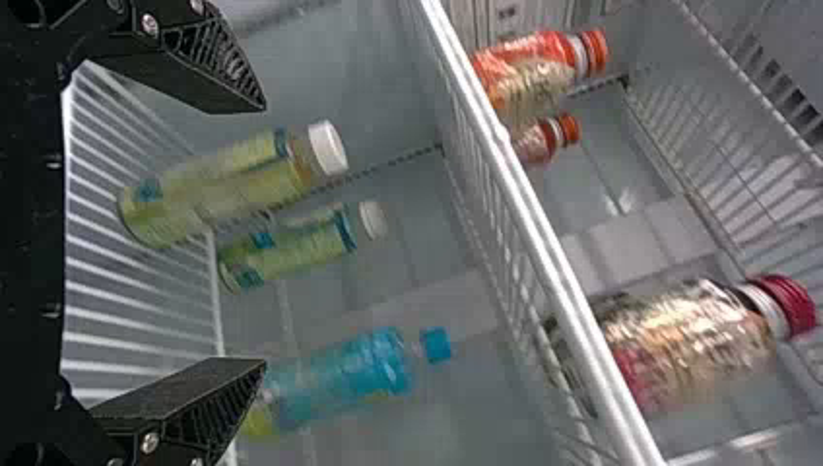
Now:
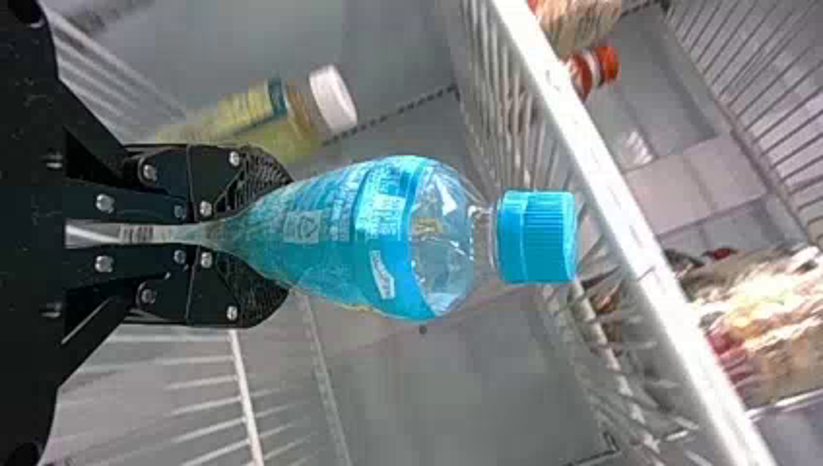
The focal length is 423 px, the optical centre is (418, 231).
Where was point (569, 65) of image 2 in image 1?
[534, 129]
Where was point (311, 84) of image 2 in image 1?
[309, 135]
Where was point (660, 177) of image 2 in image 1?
[623, 232]
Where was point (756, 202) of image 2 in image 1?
[709, 257]
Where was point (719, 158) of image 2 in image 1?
[674, 216]
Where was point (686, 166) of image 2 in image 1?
[645, 222]
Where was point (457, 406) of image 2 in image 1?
[431, 443]
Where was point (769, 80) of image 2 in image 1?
[709, 150]
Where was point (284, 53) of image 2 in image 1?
[289, 108]
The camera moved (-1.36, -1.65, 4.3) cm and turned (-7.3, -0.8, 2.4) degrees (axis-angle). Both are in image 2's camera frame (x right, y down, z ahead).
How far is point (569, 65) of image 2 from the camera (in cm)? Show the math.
In image 1: (534, 129)
Lens distortion: small
With the camera's turn undone = (534, 129) rotated by (7.3, 0.8, -2.4) degrees = (540, 64)
Parallax in x = 540 - 569 = -29 px
Pixels from centre = 540 - 418 = 122 px
Depth = (focal length * move right - pixels from centre * move ahead) / parallax = (423 * (-1.36) - 122 * 4.3) / (-29) = (-575.28 - 524.6) / (-29) = -1099.88 / (-29) = 37.9 cm
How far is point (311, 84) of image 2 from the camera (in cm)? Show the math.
In image 1: (309, 135)
Lens distortion: small
With the camera's turn undone = (309, 135) rotated by (7.3, 0.8, -2.4) degrees = (306, 82)
Parallax in x = 306 - 311 = -5 px, too small to triangulate
Estimated depth ≈ 27.7 cm
